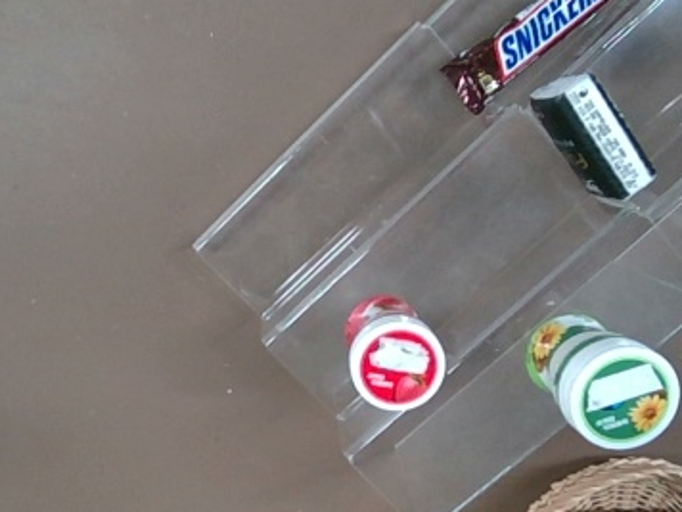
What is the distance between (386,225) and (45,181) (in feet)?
0.865

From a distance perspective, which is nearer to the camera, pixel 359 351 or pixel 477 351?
pixel 359 351

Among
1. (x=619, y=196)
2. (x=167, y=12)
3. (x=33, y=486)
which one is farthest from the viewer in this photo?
(x=33, y=486)

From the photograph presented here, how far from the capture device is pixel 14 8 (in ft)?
1.835

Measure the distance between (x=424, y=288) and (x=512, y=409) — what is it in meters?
0.117

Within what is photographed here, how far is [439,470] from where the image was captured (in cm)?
54.8

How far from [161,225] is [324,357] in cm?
16.3

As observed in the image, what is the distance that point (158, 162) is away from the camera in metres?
0.580

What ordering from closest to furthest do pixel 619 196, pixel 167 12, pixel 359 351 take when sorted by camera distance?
pixel 359 351 → pixel 619 196 → pixel 167 12

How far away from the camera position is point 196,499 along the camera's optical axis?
0.621 m

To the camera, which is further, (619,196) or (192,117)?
(192,117)

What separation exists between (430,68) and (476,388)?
0.771 feet

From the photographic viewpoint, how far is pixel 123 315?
596 millimetres

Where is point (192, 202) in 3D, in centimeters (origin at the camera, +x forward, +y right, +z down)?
(58.6, -11.5, -4.1)

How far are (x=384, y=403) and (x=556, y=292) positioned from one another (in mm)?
241

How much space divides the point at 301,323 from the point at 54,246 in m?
0.204

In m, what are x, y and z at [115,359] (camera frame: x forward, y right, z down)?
(0.601, -0.182, 0.083)

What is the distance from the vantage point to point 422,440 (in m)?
0.567

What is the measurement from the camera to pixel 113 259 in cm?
59.0

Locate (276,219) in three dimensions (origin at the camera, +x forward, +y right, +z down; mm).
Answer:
(586, -49, -27)

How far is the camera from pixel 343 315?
1.897 feet

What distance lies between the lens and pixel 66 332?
59.6cm

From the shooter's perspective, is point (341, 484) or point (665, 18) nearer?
point (665, 18)
